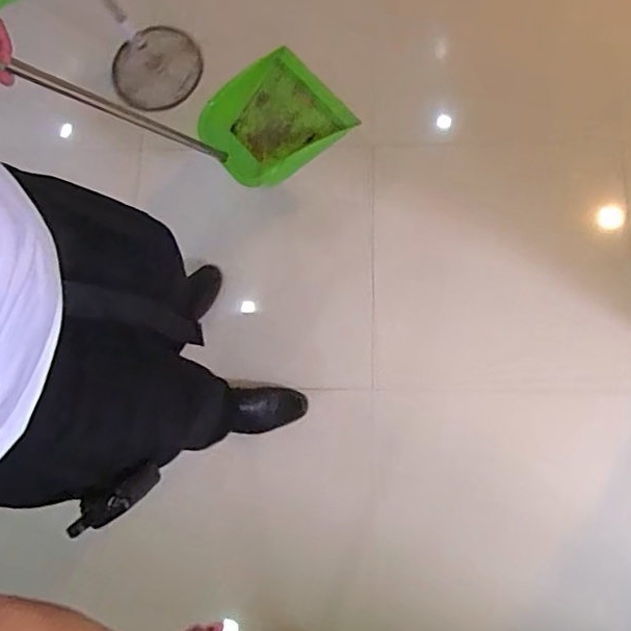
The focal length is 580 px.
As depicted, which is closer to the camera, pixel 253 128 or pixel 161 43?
pixel 253 128

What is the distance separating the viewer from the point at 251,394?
4.291ft

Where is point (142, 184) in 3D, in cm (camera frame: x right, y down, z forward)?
(-40.9, -31.3, 139.2)

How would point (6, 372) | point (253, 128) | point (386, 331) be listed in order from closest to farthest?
point (6, 372) → point (253, 128) → point (386, 331)

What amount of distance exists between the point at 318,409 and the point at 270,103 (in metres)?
0.67

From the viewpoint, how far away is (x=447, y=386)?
1304mm

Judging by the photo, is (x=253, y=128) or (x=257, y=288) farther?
(x=257, y=288)

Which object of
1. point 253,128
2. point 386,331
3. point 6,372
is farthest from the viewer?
point 386,331

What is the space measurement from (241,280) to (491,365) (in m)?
0.61

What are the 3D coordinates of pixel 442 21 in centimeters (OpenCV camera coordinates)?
(48.5, -112.5, 214.3)

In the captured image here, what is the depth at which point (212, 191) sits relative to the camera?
4.655ft

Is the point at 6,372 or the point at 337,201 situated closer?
the point at 6,372

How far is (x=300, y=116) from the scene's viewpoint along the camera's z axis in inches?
46.72

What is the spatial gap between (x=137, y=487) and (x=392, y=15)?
6.267 ft

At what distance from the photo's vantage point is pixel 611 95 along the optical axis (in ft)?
7.00

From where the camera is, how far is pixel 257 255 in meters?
1.42

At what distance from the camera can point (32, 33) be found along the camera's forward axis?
4.294 feet

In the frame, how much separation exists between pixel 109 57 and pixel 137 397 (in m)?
1.05

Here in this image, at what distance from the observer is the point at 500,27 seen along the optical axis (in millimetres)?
2007

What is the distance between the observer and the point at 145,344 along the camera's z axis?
62.1 cm

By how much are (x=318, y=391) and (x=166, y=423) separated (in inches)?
23.89

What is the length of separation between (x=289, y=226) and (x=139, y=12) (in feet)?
3.77

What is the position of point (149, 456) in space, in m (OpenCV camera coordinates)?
(-0.192, 0.163, 0.696)
